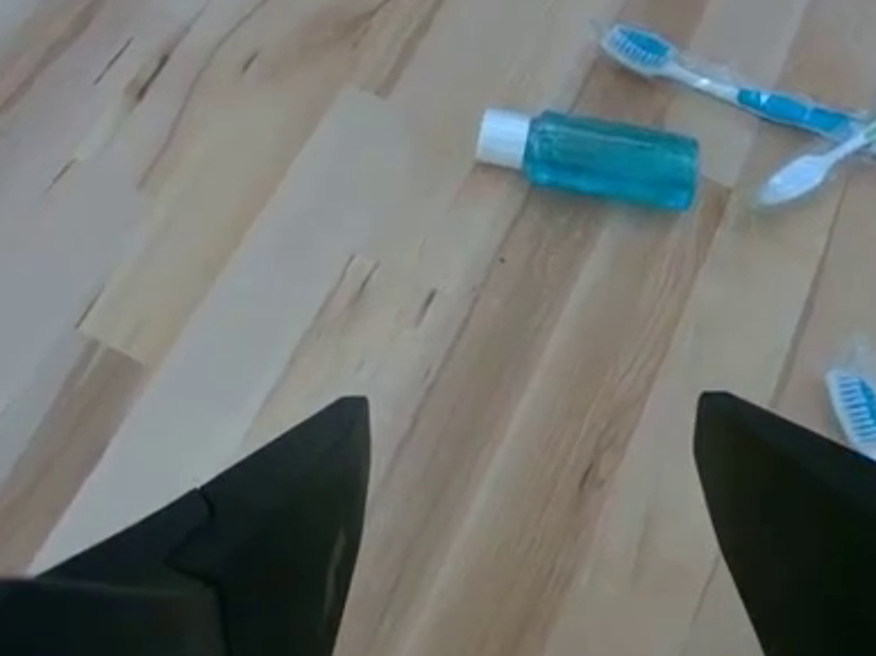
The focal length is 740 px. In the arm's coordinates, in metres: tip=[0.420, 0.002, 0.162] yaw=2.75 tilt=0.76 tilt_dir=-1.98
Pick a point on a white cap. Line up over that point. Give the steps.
White cap: at (504, 139)
Where the gripper would land: (498, 528)
Offset right in the picture ≈ 0.004 m
Offset up in the picture ≈ 0.151 m
Picture right, in the arm's axes = (cos(yaw), sin(yaw)) = (cos(2.75), sin(2.75)) = (-0.924, 0.382)
Picture up, in the arm's axes = (-sin(yaw), cos(yaw)) = (-0.382, -0.924)
Move = offset right × picture right + offset up × picture up = 0.004 × (-0.924, 0.382) + 0.151 × (-0.382, -0.924) = (-0.061, -0.138) m
Target = tip + move = (0.420, 0.002) + (-0.061, -0.138) = (0.359, -0.136) m
Distance to move = √((-0.061)² + (-0.138)²) = 0.151 m
Lined up to begin with (within 0.02 m)? 0.151 ≥ 0.02, so no
